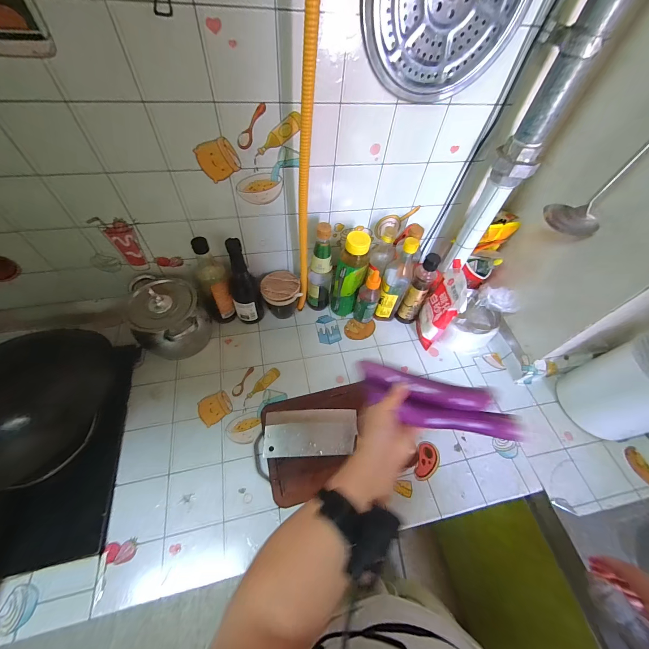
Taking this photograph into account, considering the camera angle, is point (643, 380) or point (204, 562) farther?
point (643, 380)

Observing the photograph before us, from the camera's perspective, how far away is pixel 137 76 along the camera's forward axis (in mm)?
389

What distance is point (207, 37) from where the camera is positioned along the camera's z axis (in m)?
0.373

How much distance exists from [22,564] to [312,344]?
0.635m

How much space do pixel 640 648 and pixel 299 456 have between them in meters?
0.462

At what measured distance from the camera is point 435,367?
2.359ft

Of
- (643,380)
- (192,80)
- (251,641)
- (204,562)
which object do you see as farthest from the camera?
(643,380)

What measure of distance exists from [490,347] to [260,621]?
74.0 centimetres

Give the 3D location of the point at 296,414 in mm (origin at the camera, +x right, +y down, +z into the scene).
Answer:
(-59, 189, 591)

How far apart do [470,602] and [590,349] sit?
84.7cm

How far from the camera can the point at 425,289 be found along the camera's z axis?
67.2 centimetres

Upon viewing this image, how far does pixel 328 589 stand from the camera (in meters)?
0.281

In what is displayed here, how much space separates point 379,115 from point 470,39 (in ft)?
0.507

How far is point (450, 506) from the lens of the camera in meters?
0.545

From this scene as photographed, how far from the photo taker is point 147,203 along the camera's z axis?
21.20 inches

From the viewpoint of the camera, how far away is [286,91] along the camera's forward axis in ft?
1.434

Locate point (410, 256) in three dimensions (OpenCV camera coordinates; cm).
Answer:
(19.1, -15.0, 62.1)

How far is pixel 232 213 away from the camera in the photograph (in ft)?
1.912

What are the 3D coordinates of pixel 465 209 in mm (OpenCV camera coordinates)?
(351, -287, 696)

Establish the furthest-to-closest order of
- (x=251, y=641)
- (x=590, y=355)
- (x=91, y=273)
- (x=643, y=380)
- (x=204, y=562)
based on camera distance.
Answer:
1. (x=590, y=355)
2. (x=91, y=273)
3. (x=643, y=380)
4. (x=204, y=562)
5. (x=251, y=641)

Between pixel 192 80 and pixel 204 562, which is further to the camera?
pixel 204 562

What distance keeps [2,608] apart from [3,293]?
0.569 m

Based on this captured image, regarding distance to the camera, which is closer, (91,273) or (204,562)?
(204,562)
